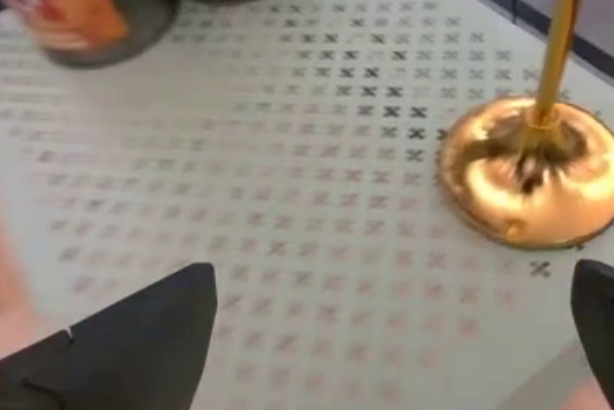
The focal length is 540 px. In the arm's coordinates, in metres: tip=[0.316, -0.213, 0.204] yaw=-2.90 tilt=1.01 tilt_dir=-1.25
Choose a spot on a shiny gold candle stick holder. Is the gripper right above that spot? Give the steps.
Shiny gold candle stick holder: at (535, 175)
Going straight down, the gripper lands at: (408, 388)
Offset right in the image ≈ 0.048 m
Offset up in the image ≈ 0.064 m
Image right, in the arm's axes = (cos(yaw), sin(yaw)) = (cos(-2.90), sin(-2.90)) = (-0.971, -0.239)
Image up, in the arm's axes = (-sin(yaw), cos(yaw)) = (0.239, -0.971)
Move = offset right * image right + offset up * image up = 0.048 * (-0.971, -0.239) + 0.064 * (0.239, -0.971) = (-0.031, -0.074) m
Goal = tip + move = (0.316, -0.213) + (-0.031, -0.074) = (0.285, -0.287) m
Length of the move = sqrt((-0.031)^2 + (-0.074)^2) = 0.080 m
Lined up (within 0.02 m)? 0.080 >= 0.02, so no
